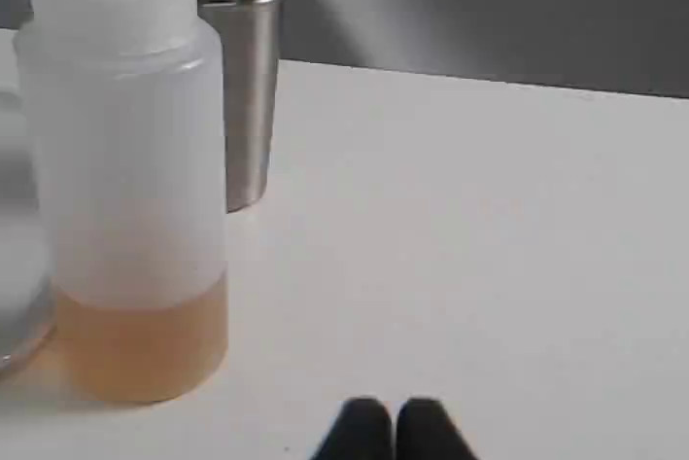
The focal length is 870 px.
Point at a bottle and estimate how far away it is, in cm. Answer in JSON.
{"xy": [118, 48], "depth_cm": 28.1}
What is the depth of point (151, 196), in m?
0.307
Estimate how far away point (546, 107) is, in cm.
67.9
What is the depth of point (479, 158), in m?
0.595
